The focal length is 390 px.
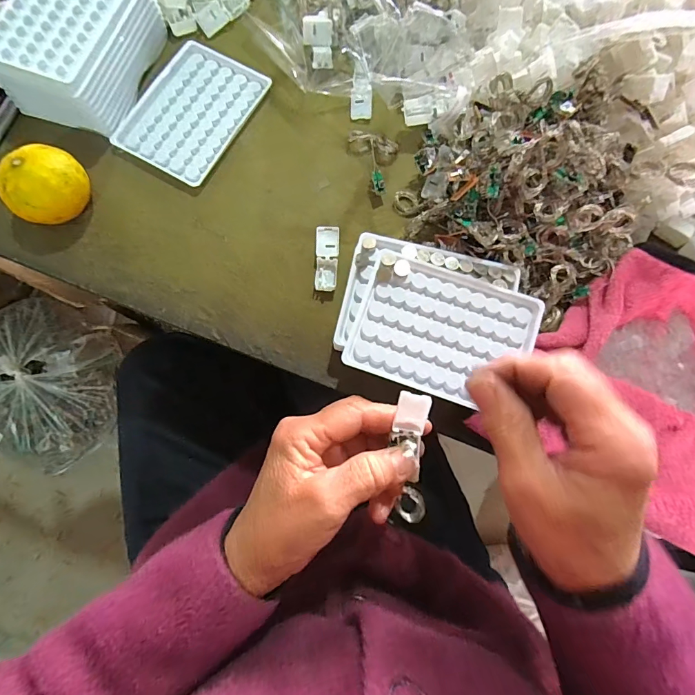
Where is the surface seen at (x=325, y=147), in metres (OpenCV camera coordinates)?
(-0.020, -0.183, 0.358)

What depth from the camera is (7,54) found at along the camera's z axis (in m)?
0.313

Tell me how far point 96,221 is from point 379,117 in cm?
27.2

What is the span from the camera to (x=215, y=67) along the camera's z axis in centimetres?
37.1

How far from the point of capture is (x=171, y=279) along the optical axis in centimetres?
33.3

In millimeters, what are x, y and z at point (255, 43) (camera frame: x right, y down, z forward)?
(-87, -289, 372)

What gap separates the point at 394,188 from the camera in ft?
1.163

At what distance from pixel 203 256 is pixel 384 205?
6.47 inches

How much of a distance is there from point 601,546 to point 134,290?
1.175 feet

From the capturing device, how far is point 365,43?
35.9 cm

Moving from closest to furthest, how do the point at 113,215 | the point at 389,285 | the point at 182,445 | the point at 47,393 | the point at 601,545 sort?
1. the point at 601,545
2. the point at 389,285
3. the point at 113,215
4. the point at 182,445
5. the point at 47,393

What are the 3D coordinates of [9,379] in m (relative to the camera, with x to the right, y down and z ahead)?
(-0.693, 0.066, 0.804)

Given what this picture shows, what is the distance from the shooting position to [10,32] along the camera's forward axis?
31.7 cm

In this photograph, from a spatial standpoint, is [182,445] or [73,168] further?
[182,445]

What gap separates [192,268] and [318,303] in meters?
0.113

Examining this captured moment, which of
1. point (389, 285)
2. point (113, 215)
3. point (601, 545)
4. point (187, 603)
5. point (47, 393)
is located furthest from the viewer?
point (47, 393)

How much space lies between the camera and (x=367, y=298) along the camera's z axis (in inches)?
11.61

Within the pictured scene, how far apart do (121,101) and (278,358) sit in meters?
0.277

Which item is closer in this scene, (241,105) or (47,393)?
(241,105)

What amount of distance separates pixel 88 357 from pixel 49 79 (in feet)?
2.238

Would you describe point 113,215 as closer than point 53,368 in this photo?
Yes

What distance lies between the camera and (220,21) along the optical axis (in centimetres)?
38.0

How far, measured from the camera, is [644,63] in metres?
0.304
